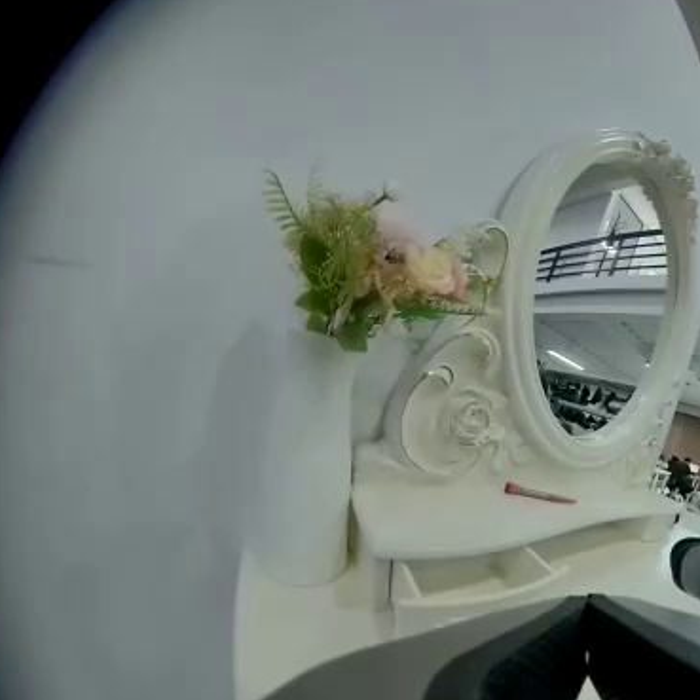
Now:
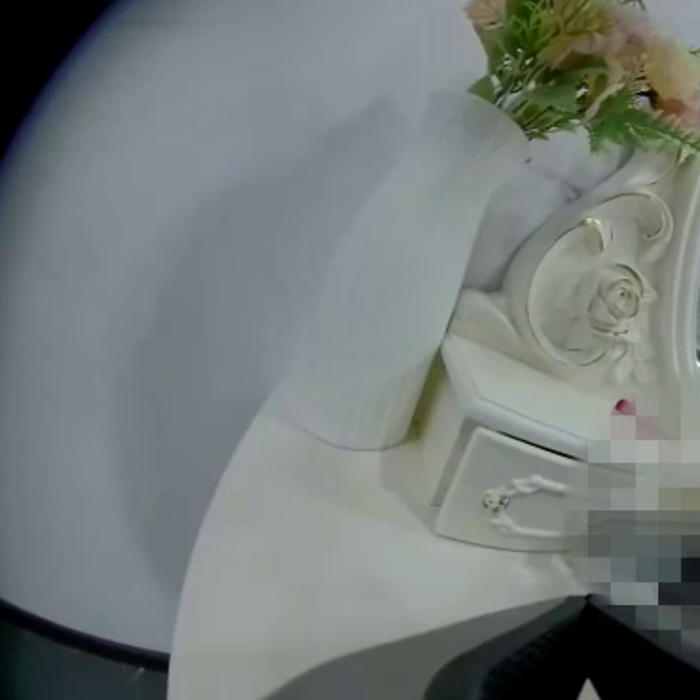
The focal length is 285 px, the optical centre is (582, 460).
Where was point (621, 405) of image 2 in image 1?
[508, 487]
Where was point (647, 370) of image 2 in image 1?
[523, 452]
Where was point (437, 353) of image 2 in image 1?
[349, 504]
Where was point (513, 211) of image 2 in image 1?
[374, 376]
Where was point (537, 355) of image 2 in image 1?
[425, 476]
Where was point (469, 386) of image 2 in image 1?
[371, 532]
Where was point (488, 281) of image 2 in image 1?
[373, 432]
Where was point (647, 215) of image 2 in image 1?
[475, 345]
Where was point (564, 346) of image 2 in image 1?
[444, 462]
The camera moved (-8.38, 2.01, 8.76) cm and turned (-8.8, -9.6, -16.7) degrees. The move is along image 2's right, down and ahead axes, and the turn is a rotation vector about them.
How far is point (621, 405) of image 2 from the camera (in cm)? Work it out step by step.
Same point in image 1: (508, 487)
Lens distortion: small
Without the rotation = (508, 487) rotated by (8.8, 9.6, 16.7) degrees = (558, 429)
Disparity in x = 558 - 621 = -63 px
Pixels from centre = 558 - 582 = -24 px
Depth = (focal length * move right - pixels from centre * move ahead) / disparity = (285 * (-8.38) - (-24) * 8.76) / (-63) = (-2388.3 - (-210.24)) / (-63) = -2178.06 / (-63) = 34.6 cm
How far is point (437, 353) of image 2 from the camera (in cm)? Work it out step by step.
Same point in image 1: (349, 504)
Lens distortion: too large to triangulate
Depth ≈ 19.7 cm
